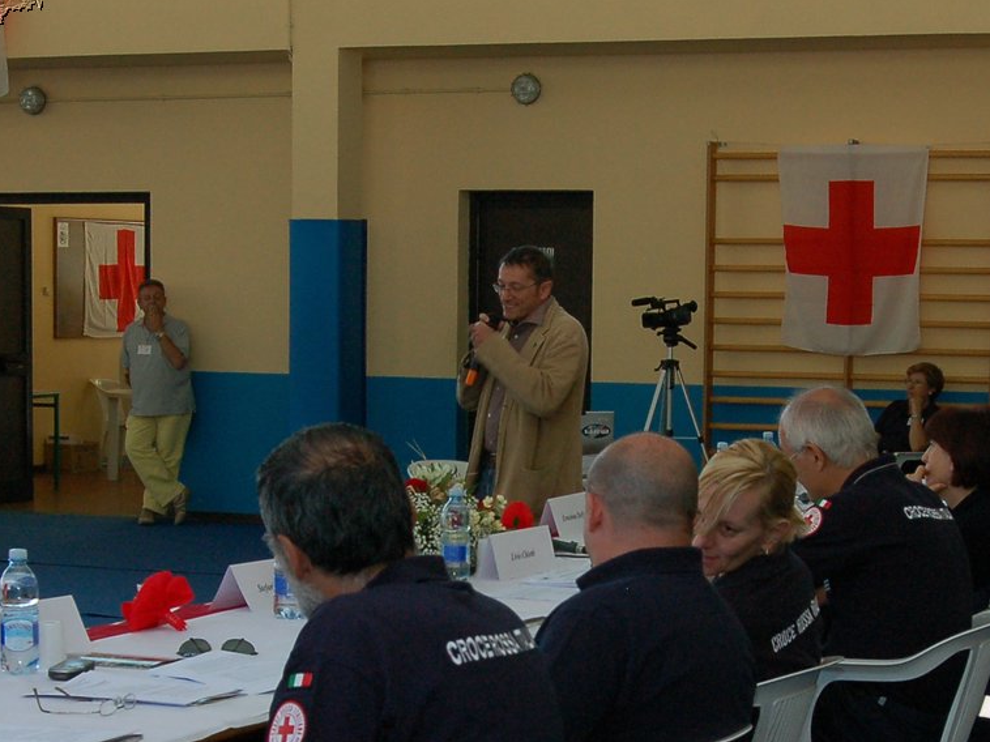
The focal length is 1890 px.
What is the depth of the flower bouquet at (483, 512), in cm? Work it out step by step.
Edge pixels: (412, 513), (531, 513)
Actual size ~ 30.2 cm
Size in the image = 531 - 412 = 119 px
Distance from the camera = focal length * actual size / size in the image = 1890 * 30.2 / 119 = 479.6 cm
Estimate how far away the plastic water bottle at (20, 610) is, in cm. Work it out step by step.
Edge pixels: (16, 548), (21, 675)
Actual size ~ 21.4 cm
Size in the image = sqrt((21 - 16)**2 + (675 - 548)**2) = 127 px
Distance from the camera = focal length * actual size / size in the image = 1890 * 21.4 / 127 = 318.5 cm
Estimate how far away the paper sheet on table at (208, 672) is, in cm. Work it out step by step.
Edge pixels: (156, 667), (272, 691)
Actual size ~ 20.2 cm
Size in the image = sqrt((272 - 156)**2 + (691 - 667)**2) = 118 px
Distance from the camera = focal length * actual size / size in the image = 1890 * 20.2 / 118 = 323.5 cm
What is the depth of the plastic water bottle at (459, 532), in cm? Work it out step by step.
Edge pixels: (456, 484), (458, 581)
Actual size ~ 23.4 cm
Size in the image = sqrt((458 - 456)**2 + (581 - 484)**2) = 97 px
Distance from the camera = focal length * actual size / size in the image = 1890 * 23.4 / 97 = 455.9 cm
